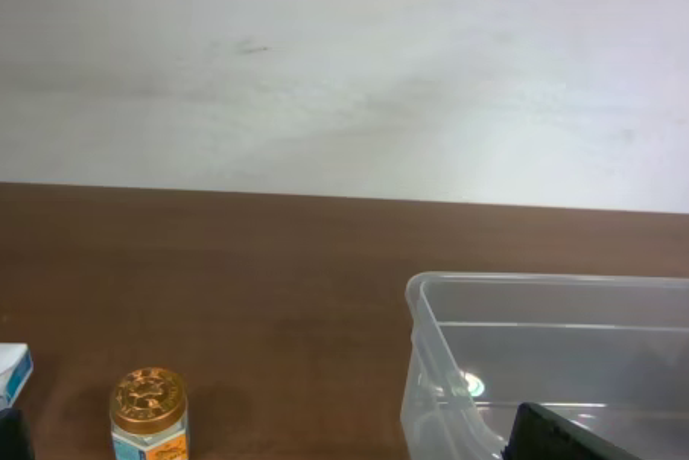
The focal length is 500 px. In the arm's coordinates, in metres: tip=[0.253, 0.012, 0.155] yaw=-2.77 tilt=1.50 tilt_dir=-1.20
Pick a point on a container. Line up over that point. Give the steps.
Container: at (630, 351)
Spot straight below the gripper: below the image
Gap right in the image ≈ 0.228 m
Gap up in the image ≈ 0.174 m
Image right, in the arm's axes = (cos(yaw), sin(yaw)) = (cos(-2.77), sin(-2.77)) = (-0.932, -0.363)
Image up, in the arm's axes = (-sin(yaw), cos(yaw)) = (0.363, -0.932)
Move = gap right × image right + gap up × image up = 0.228 × (-0.932, -0.363) + 0.174 × (0.363, -0.932) = (-0.149, -0.245) m
New position = tip + move = (0.253, 0.012) + (-0.149, -0.245) = (0.104, -0.233) m
Distance to move = √((-0.149)² + (-0.245)²) = 0.287 m
Lined up before moving (within 0.02 m)? 0.287 ≥ 0.02, so no
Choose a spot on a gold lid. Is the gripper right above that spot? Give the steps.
Gold lid: at (149, 392)
Spot straight below the gripper: below the image
Gap right in the image ≈ -0.062 m
Gap up in the image ≈ 0.126 m
Image right, in the arm's axes = (cos(yaw), sin(yaw)) = (cos(-2.77), sin(-2.77)) = (-0.932, -0.363)
Image up, in the arm's axes = (-sin(yaw), cos(yaw)) = (0.363, -0.932)
Move = gap right × image right + gap up × image up = -0.062 × (-0.932, -0.363) + 0.126 × (0.363, -0.932) = (0.104, -0.095) m
New position = tip + move = (0.253, 0.012) + (0.104, -0.095) = (0.357, -0.083) m
Distance to move = √(0.104² + (-0.095)²) = 0.141 m
Lined up (within 0.02 m)? 0.141 ≥ 0.02, so no
